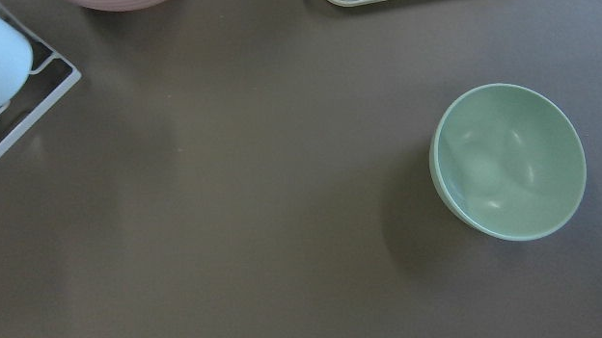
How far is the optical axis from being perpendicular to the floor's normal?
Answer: 79 deg
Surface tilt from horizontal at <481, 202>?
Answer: 9 deg
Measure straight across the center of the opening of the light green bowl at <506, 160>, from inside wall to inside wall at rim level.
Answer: 0.13 m
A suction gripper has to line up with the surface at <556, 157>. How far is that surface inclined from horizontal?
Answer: 65 deg
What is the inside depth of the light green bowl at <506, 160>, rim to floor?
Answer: 0.05 m
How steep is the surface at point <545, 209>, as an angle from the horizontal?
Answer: 68 deg
